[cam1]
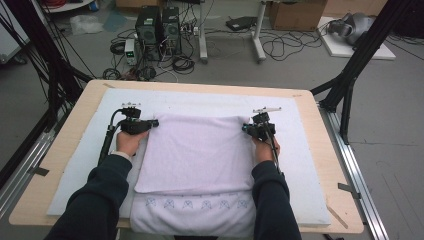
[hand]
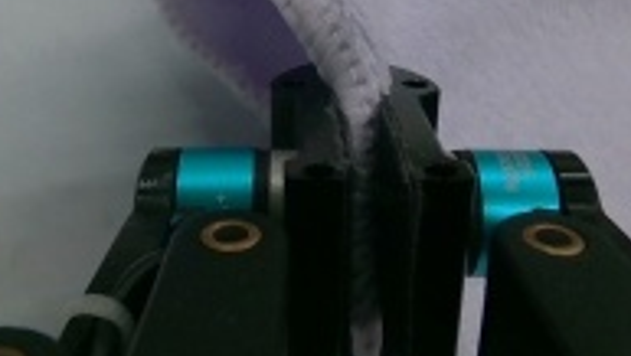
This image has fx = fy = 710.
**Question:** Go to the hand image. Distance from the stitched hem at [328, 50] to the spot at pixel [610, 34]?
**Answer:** roughly 0.115m

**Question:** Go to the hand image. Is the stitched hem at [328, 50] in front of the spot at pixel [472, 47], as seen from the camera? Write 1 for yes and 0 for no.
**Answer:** 1

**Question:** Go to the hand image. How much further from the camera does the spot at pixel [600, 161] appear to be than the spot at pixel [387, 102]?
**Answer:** roughly 0.066m

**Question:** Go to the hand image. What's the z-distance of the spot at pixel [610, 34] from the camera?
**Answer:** roughly 0.178m

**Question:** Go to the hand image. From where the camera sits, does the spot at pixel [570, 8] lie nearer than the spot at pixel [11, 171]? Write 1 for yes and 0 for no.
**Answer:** 0

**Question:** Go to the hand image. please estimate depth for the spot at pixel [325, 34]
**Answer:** roughly 0.089m

